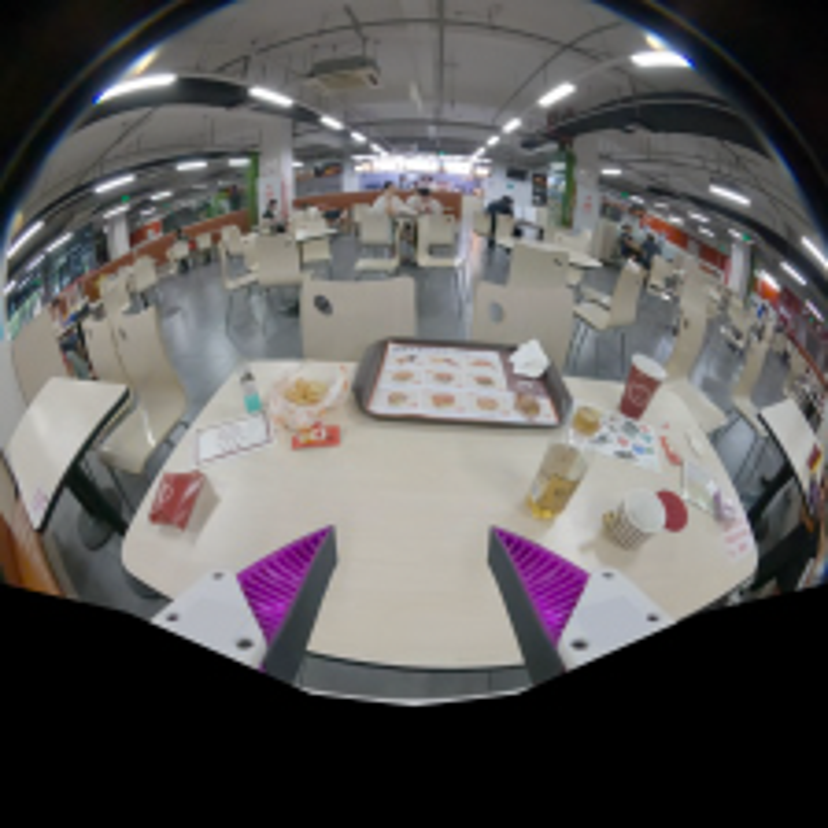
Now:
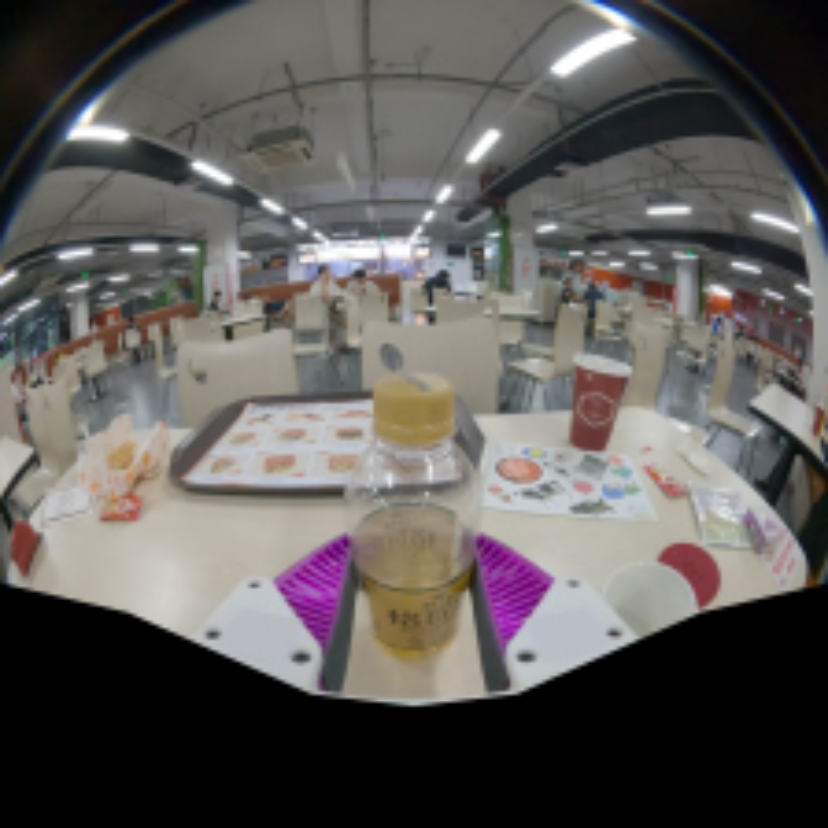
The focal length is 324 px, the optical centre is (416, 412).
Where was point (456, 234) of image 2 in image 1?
[518, 159]
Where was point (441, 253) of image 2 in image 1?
[501, 174]
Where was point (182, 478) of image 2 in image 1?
[367, 409]
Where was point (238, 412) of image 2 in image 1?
[384, 349]
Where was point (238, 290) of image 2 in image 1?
[293, 198]
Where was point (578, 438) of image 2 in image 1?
[624, 407]
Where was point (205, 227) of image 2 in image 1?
[256, 141]
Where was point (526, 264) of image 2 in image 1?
[588, 201]
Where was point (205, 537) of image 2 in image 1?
[409, 454]
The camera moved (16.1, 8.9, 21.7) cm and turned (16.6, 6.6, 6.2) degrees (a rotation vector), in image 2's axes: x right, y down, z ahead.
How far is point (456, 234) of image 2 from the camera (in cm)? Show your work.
Same point in image 1: (518, 159)
Lens distortion: too large to triangulate
Depth ~ 706.7 cm
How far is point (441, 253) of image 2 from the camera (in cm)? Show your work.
Same point in image 1: (501, 174)
Lens distortion: too large to triangulate
Depth ~ 710.1 cm
